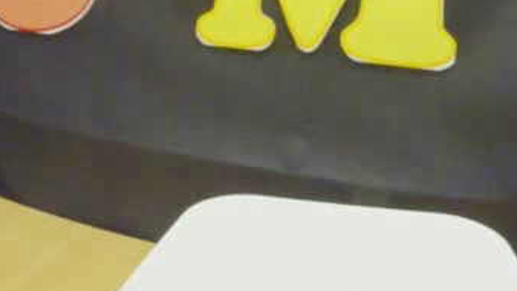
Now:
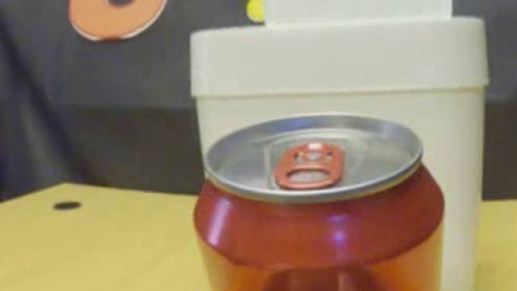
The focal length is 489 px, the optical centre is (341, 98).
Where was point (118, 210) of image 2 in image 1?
[30, 253]
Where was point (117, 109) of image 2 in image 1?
[31, 122]
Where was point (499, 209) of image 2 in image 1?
out of view
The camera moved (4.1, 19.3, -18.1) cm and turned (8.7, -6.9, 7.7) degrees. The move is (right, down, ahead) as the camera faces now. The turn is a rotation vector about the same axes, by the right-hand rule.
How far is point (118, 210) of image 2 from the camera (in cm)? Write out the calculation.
Match in image 1: (30, 253)
Lens distortion: too large to triangulate
Depth by eye ≈ 79.1 cm
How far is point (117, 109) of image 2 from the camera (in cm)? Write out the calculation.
Match in image 1: (31, 122)
Lens distortion: too large to triangulate
Depth by eye ≈ 91.8 cm
